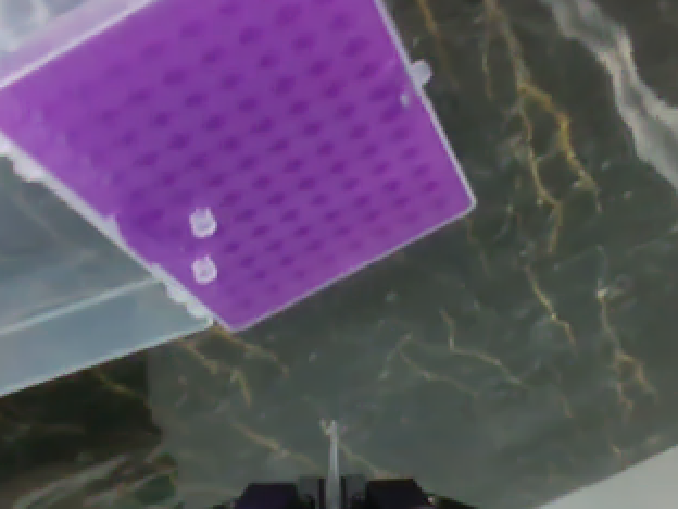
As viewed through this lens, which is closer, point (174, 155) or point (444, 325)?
point (174, 155)

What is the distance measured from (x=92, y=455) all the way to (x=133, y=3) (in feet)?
0.89

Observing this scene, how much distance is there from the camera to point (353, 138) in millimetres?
233

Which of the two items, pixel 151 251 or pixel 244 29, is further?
pixel 151 251

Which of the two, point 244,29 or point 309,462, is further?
point 309,462

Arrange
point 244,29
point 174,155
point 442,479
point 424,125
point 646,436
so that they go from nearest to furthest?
point 244,29
point 174,155
point 424,125
point 442,479
point 646,436

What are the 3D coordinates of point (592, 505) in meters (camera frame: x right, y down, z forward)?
(0.191, 0.189, 0.745)

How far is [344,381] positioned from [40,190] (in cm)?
20.0

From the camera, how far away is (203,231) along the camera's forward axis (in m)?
0.24

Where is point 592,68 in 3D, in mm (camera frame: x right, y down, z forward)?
(82, -60, 317)

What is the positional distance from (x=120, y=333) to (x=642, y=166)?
207mm

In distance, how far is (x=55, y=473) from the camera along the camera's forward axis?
16.26 inches

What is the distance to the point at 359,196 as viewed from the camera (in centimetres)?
25.3

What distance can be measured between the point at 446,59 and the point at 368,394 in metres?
0.21

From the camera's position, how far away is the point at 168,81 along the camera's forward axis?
0.20m

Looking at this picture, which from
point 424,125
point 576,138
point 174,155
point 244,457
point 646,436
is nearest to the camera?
point 174,155

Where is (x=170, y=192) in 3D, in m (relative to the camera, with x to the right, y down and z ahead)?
(-0.039, -0.014, 0.227)

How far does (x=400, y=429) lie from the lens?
503 millimetres

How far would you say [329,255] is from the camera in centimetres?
27.0

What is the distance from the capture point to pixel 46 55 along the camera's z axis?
7.26 inches

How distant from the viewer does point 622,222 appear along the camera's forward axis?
0.41 meters

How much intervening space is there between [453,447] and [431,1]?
0.33 meters

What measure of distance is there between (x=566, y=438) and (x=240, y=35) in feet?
1.52
